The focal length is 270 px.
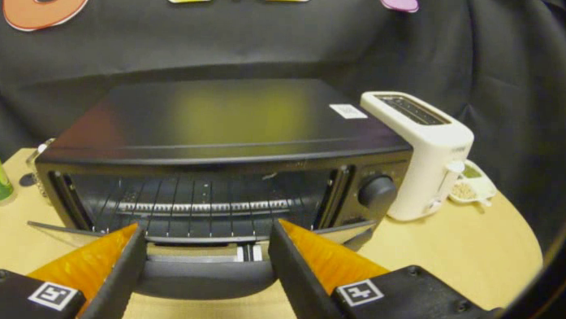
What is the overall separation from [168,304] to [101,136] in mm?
217

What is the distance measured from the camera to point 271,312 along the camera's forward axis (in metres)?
0.247

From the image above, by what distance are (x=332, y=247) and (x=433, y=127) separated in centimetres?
29.2

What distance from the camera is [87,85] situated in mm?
447

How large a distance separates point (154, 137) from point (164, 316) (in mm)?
218

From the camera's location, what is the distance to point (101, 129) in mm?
197

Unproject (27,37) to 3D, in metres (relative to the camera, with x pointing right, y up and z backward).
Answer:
(-0.565, 0.317, -0.329)

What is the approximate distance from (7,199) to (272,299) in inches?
18.59

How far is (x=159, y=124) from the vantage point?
21.4 centimetres

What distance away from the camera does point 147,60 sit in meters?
0.471

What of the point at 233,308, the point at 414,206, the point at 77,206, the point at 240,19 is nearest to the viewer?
the point at 77,206

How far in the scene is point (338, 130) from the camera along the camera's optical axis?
23.3 centimetres

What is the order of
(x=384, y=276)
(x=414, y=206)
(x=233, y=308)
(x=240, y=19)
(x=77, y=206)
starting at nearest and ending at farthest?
1. (x=384, y=276)
2. (x=77, y=206)
3. (x=233, y=308)
4. (x=414, y=206)
5. (x=240, y=19)

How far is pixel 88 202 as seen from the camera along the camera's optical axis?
0.691 feet

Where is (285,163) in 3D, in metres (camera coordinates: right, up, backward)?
(0.002, -0.003, -0.191)

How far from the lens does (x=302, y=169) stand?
19.8 cm

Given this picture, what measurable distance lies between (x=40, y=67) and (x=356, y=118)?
2.143 ft

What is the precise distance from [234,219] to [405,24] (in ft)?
2.478

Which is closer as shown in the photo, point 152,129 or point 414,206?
point 152,129

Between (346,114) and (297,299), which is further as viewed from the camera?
(346,114)

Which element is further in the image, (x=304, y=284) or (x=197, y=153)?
(x=197, y=153)

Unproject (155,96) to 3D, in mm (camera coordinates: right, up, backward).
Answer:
(-149, 86, -281)

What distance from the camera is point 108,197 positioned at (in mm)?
272
